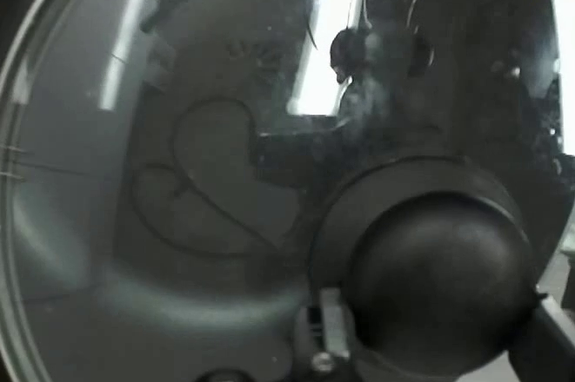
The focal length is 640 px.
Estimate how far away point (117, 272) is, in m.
0.206
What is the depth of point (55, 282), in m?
0.205
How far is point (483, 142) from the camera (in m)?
0.199
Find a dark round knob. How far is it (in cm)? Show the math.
Location: (438, 282)
Endpoints: (414, 198), (468, 371)
Size in pixels = √((468 − 414)² + (371 − 198)²) = 181 px
True size ≈ 4.5 cm
Distance from the camera = focal length × true size / size in pixels = 640 × 4.5 / 181 = 15.9 cm
